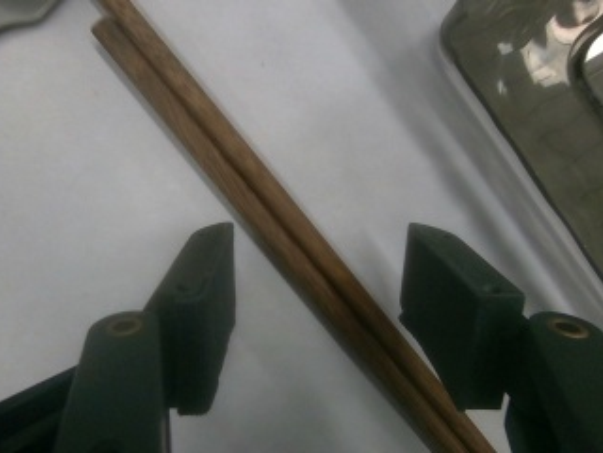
What distance separates the point at (234,335) from the camera, in centimetres?
10.9
Tell me how far into the scene the point at (42,327) sits, measured from the camera. I need it in centimetres.
10.2
what depth is the point at (451,350) at
I need it in centimetres.
7.5
Does the point at (494,346) appear closer to the camera than the point at (464,123) in this picture? (yes/no)
Yes
I want to know how far the point at (575,233) is from the camera. I need it in centimetres.
12.4
